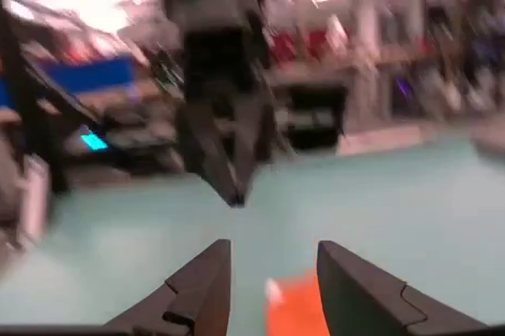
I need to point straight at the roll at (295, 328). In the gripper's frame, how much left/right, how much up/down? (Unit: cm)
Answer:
right 4.0cm, down 16.6cm
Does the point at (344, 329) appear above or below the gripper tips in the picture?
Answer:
below
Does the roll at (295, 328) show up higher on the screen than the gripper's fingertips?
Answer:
no
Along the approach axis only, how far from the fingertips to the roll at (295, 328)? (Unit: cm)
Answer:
15.6cm
